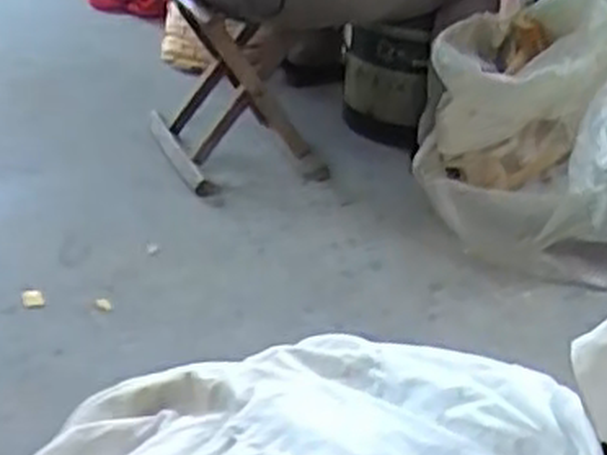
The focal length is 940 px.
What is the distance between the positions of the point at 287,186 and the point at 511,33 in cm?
56.0

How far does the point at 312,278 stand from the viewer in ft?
4.86

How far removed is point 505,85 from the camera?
156.7 cm

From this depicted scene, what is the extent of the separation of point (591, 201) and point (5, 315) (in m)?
0.89

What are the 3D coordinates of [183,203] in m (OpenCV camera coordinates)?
(-0.201, -0.041, 1.573)

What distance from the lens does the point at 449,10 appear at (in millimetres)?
1778

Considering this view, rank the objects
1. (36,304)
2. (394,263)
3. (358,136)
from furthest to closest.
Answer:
(358,136), (394,263), (36,304)

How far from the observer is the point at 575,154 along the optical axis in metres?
1.52

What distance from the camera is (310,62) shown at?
78.55 inches

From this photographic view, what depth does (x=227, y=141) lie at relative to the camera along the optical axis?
1740 millimetres

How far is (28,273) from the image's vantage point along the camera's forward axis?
133.3cm

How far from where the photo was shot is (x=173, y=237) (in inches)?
57.76

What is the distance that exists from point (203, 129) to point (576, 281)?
0.74 metres

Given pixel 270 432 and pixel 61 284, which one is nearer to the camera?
pixel 270 432

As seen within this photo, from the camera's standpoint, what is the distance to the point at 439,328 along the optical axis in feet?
4.74

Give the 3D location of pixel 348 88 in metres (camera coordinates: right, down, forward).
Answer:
(0.097, -0.301, 2.028)

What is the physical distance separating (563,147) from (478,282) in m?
0.29

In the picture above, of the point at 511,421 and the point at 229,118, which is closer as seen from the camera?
the point at 511,421

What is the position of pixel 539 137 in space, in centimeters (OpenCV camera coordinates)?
(40.7, -15.5, 161.5)

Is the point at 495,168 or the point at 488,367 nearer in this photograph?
the point at 488,367

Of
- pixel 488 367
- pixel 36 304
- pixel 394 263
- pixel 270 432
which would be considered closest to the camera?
pixel 270 432

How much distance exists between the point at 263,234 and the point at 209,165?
9.25 inches
